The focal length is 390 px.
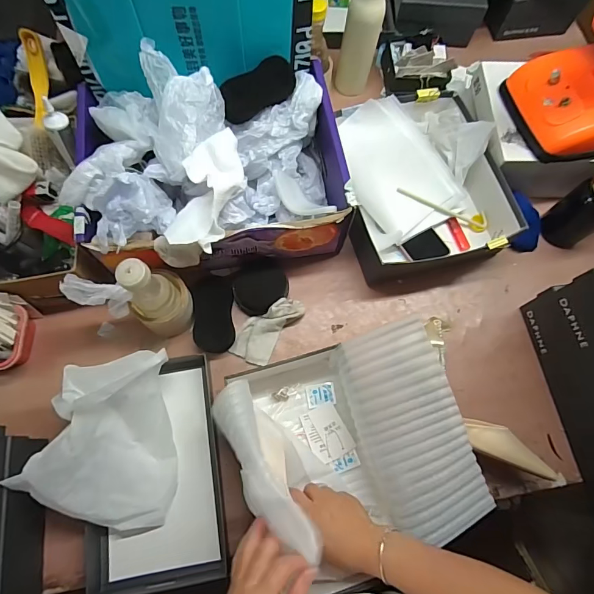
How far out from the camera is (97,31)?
0.567 metres

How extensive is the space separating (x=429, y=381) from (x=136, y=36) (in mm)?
638

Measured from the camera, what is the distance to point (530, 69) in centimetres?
65.6

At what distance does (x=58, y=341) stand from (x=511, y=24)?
3.643ft

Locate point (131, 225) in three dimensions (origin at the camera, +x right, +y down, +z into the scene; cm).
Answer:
(-22.9, -9.8, 54.5)

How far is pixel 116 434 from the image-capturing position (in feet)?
1.810

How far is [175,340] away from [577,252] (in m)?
0.732

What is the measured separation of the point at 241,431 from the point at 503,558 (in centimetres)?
68.1

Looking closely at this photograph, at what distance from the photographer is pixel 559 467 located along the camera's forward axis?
1.972 ft

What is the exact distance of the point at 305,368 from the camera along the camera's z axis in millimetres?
625

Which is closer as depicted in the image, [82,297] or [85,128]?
[82,297]

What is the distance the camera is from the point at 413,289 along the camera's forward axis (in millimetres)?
711

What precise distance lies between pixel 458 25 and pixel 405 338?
2.465ft

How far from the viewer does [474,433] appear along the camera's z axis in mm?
547

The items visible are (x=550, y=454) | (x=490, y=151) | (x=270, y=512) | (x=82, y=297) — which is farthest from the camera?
(x=490, y=151)

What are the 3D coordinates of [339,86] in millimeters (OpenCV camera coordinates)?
(90, -439, 826)

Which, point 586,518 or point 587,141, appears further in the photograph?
point 586,518

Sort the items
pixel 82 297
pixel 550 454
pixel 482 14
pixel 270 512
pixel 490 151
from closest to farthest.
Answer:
1. pixel 270 512
2. pixel 82 297
3. pixel 550 454
4. pixel 490 151
5. pixel 482 14

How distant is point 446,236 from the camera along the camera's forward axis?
28.41 inches

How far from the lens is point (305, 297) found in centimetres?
68.7

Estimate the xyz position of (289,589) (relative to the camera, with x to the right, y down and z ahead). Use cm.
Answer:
(-0.7, 28.3, 37.8)

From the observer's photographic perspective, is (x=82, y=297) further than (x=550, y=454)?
No

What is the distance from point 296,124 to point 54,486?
61.9 centimetres
